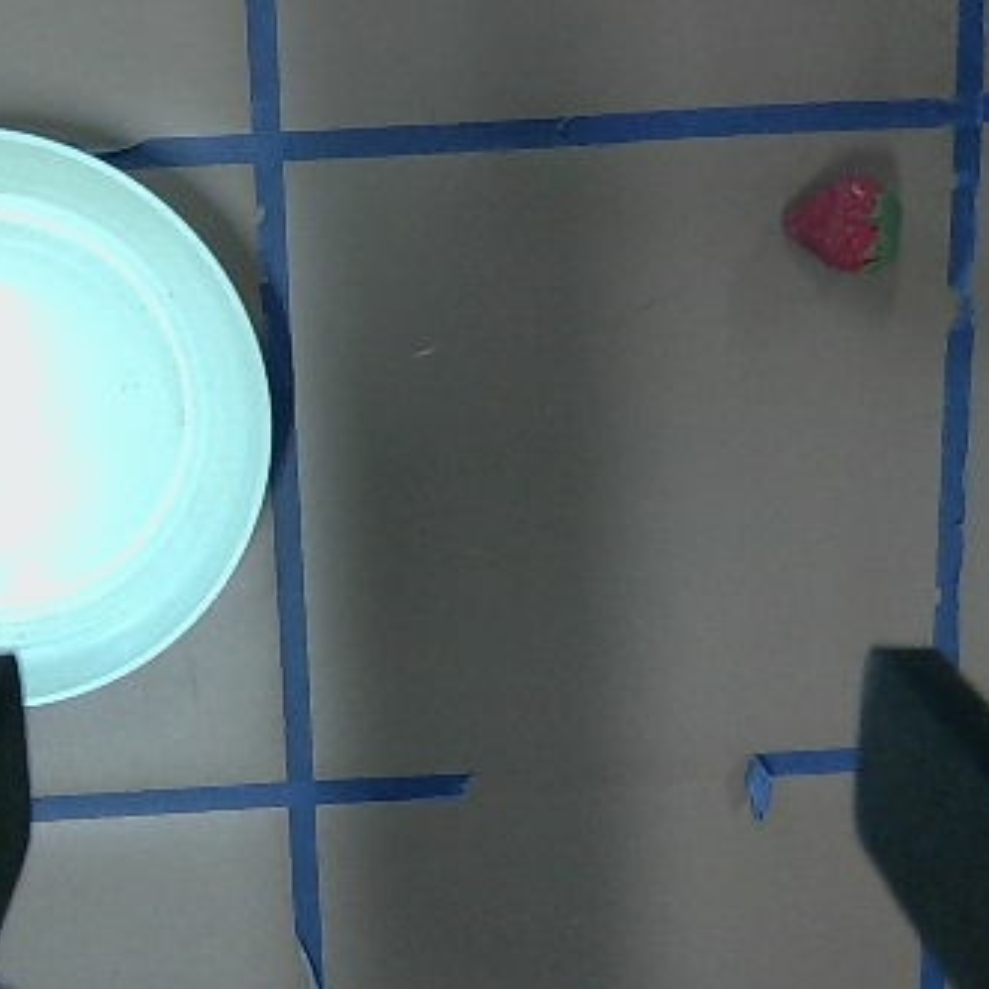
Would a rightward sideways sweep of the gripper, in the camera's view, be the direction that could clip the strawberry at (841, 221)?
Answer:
yes
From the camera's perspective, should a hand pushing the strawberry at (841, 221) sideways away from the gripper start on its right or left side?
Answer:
left
